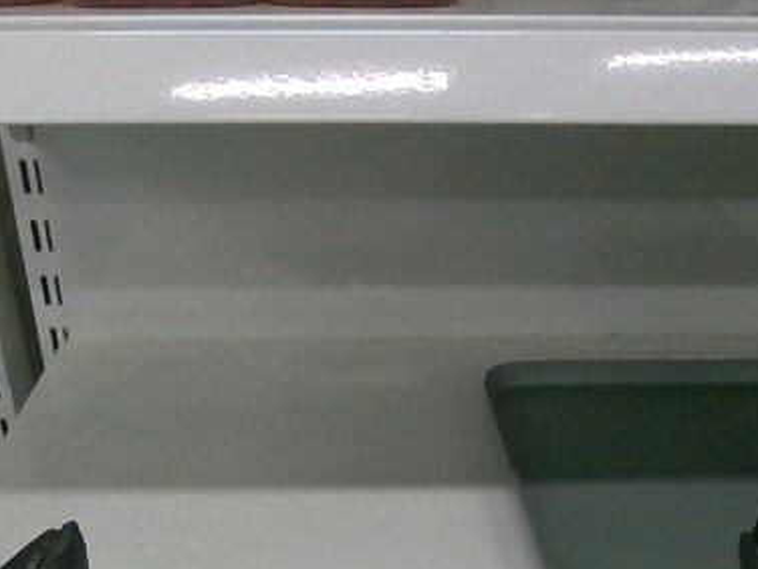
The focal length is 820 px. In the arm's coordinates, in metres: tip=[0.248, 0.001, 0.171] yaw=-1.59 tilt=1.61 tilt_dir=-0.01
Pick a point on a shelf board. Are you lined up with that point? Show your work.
Shelf board: pixel (295, 509)
Going straight down, the gripper lands: below the image
Error right in the image ≈ -0.036 m
Error up in the image ≈ 0.323 m
Image right, in the arm's axes = (cos(yaw), sin(yaw)) = (cos(-1.59), sin(-1.59)) = (-0.019, -1.000)
Image up, in the arm's axes = (-sin(yaw), cos(yaw)) = (1.000, -0.019)
Move = error right * image right + error up * image up = -0.036 * (-0.019, -1.000) + 0.323 * (1.000, -0.019) = (0.324, 0.030) m
Goal = tip + move = (0.248, 0.001) + (0.324, 0.030) = (0.572, 0.031) m
Distance to move = sqrt(0.324^2 + 0.030^2) = 0.325 m
Lined up (within 0.02 m)? 0.325 >= 0.02, so no
